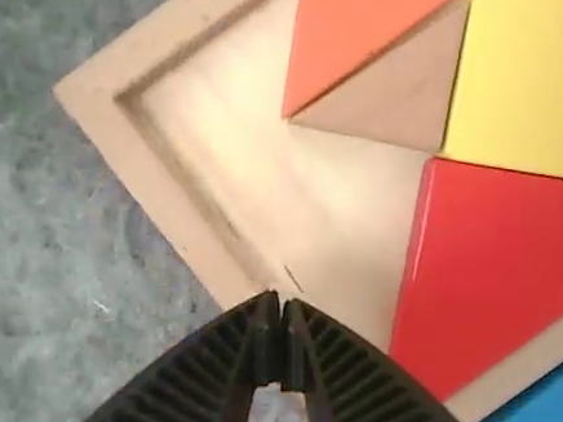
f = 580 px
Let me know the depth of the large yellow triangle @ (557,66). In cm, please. 13.2
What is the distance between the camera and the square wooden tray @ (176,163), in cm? 14.1
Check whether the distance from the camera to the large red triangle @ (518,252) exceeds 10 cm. Yep.
